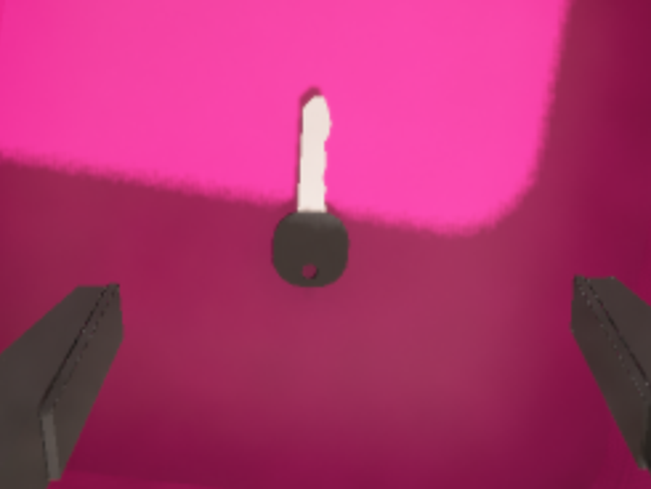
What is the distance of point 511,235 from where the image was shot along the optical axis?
0.264m

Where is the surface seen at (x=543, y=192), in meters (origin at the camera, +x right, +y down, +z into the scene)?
(0.058, -0.014, 0.264)

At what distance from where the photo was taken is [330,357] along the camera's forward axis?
0.261m

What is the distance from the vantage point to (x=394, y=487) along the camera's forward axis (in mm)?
267

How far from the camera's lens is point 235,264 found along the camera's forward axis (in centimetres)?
25.4

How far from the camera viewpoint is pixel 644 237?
0.883 ft

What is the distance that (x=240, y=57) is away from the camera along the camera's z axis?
0.248 m

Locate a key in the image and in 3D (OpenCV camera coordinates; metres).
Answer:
[312,219], at (-0.003, -0.007, 0.253)

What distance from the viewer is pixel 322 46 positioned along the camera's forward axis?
0.823 feet

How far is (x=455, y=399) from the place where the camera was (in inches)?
10.51

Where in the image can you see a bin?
(500,131)
